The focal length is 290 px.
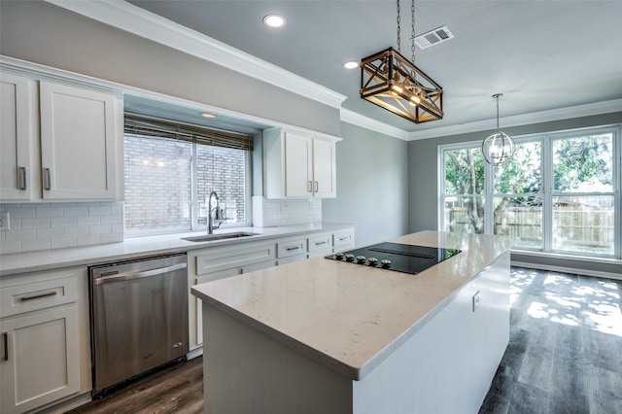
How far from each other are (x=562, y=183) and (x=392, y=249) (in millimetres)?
4614

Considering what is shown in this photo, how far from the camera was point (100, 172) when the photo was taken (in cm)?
205

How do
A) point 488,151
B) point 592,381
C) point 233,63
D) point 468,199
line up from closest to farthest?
point 592,381
point 233,63
point 488,151
point 468,199

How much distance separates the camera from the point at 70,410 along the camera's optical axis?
178cm

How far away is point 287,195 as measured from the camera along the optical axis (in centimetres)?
337

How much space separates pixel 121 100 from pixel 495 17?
2.91 metres

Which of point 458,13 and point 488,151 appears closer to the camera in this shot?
point 458,13

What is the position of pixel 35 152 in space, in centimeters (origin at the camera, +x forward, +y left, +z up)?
(180, 169, 34)

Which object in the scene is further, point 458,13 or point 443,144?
point 443,144

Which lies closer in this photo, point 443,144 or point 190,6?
point 190,6

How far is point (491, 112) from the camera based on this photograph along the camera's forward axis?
4828mm

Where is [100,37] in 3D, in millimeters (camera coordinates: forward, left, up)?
(2070, 1486, 1198)

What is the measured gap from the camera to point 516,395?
6.36 feet

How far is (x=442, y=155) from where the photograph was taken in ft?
20.0

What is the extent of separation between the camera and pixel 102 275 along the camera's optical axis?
1819mm

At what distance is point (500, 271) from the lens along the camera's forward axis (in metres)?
2.09

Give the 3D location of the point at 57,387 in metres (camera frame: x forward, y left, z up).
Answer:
(1.71, 1.48, -1.05)

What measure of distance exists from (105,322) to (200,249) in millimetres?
739

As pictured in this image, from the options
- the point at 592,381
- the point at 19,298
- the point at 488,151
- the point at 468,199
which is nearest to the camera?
the point at 19,298

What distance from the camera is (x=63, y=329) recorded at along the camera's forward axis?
172 cm

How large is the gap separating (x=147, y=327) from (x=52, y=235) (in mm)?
896

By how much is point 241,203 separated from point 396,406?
291cm

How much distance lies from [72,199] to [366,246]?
6.71 feet
